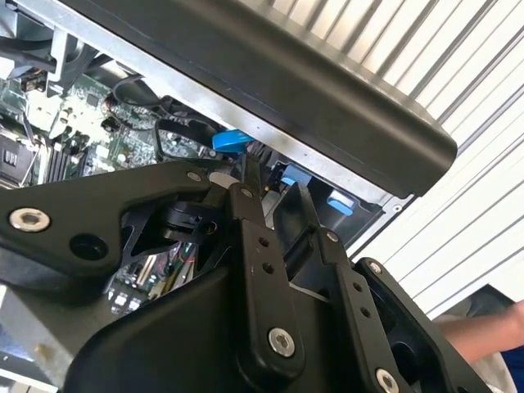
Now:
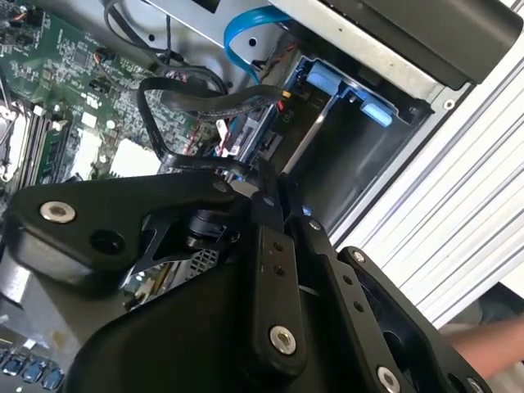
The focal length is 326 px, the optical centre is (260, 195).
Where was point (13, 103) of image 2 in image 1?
[35, 136]
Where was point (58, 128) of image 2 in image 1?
[76, 162]
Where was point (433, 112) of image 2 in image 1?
[384, 213]
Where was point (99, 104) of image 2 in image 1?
[111, 139]
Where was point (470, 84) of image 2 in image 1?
[413, 195]
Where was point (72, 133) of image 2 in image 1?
[88, 162]
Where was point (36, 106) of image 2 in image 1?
[56, 143]
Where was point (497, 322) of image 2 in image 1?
[480, 317]
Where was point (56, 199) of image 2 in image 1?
on the gripper
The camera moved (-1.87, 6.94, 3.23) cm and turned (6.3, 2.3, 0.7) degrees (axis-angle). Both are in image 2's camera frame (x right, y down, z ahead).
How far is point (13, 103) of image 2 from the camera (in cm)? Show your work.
Same point in image 1: (35, 136)
Lens distortion: small
With the camera's turn undone = (35, 136) rotated by (-6.3, -2.3, -0.7) degrees = (18, 174)
Disparity in y = 174 - 103 = 71 px
Pixels from centre = 174 - 195 = -21 px
Depth = (focal length * move down - pixels from centre * move ahead) / disparity = (326 * 6.94 - (-21) * 3.23) / 71 = (2262.44 - (-67.83)) / 71 = 2330.27 / 71 = 32.8 cm
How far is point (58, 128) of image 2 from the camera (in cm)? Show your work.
Same point in image 1: (76, 162)
Lens distortion: small
With the camera's turn undone = (76, 162) rotated by (-6.3, -2.3, -0.7) degrees = (59, 200)
Disparity in y = 200 - 128 = 72 px
Pixels from centre = 200 - 195 = 5 px
Depth = (focal length * move down - pixels from centre * move ahead) / disparity = (326 * 6.94 - 5 * 3.23) / 72 = (2262.44 - 16.15) / 72 = 2246.29 / 72 = 31.2 cm
